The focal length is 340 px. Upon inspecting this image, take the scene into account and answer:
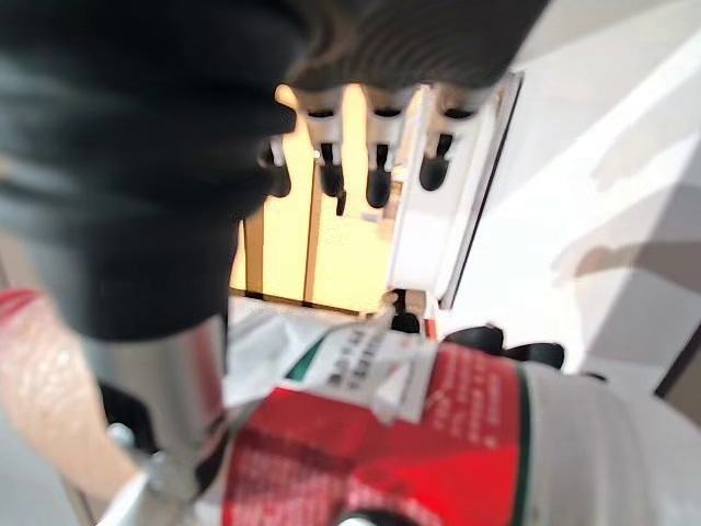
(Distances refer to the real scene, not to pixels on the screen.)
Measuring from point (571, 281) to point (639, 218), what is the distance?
0.207 feet

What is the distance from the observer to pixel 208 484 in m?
0.078

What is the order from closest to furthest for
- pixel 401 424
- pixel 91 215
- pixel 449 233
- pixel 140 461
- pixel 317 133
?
pixel 91 215 < pixel 140 461 < pixel 401 424 < pixel 317 133 < pixel 449 233

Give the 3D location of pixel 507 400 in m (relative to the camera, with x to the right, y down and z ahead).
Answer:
(0.049, 0.034, 0.098)

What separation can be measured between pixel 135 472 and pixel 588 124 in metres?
0.324

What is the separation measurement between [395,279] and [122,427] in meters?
0.545

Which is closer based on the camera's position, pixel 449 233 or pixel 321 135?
pixel 321 135

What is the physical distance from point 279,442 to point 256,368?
22mm

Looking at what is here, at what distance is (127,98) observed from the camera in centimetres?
4.3

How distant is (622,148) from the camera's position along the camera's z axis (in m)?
0.206

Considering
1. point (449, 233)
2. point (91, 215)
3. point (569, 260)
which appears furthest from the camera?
point (449, 233)

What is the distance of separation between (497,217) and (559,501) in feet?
1.252

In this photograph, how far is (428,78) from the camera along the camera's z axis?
0.088 meters

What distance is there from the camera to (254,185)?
0.065 meters

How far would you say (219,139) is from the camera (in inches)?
2.11

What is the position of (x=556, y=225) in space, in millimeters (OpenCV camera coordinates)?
(172, -42, 268)

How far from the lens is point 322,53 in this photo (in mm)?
69

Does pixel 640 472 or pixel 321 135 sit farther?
pixel 321 135

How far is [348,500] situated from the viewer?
0.271ft

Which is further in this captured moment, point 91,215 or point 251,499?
point 251,499

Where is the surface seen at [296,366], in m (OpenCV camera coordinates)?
(-0.011, 0.026, 0.102)

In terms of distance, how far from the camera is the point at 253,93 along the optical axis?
0.056m

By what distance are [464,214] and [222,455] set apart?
1.593 ft
